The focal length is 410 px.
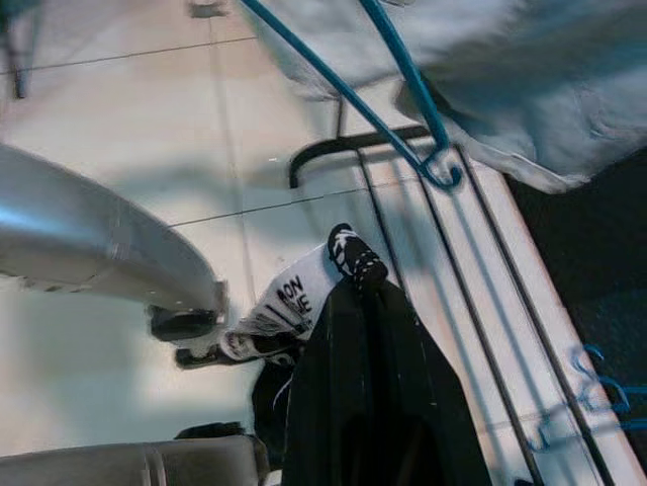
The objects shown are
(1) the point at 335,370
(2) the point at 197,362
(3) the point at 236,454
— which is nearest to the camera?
(1) the point at 335,370

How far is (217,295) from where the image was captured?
0.496m

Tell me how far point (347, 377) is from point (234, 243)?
2.696ft

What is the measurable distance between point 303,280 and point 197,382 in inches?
27.72

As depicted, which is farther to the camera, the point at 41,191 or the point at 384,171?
the point at 384,171

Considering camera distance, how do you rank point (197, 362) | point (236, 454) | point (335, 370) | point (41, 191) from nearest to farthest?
point (335, 370)
point (41, 191)
point (236, 454)
point (197, 362)

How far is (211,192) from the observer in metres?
0.921

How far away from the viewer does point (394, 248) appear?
0.850 meters

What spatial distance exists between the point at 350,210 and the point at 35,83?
2.913 ft

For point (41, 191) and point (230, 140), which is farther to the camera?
point (230, 140)

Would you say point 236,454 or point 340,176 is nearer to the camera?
point 236,454

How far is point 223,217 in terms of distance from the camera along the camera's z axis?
89.5 centimetres

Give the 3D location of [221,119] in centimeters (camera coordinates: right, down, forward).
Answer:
(-24.9, -29.1, 100.6)

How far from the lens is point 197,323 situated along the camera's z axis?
0.470 metres

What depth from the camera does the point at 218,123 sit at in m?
1.002

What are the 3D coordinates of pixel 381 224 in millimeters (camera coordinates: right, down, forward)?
(123, -31, 871)

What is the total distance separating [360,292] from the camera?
91 millimetres

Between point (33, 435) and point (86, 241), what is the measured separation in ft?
2.077

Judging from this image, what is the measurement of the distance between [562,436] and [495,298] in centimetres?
25.5

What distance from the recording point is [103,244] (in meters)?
0.328

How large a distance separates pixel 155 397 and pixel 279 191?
47.6cm

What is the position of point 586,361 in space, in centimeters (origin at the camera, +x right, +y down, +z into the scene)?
(48.6, 22.7, 75.4)

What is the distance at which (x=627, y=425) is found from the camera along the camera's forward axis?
2.333ft
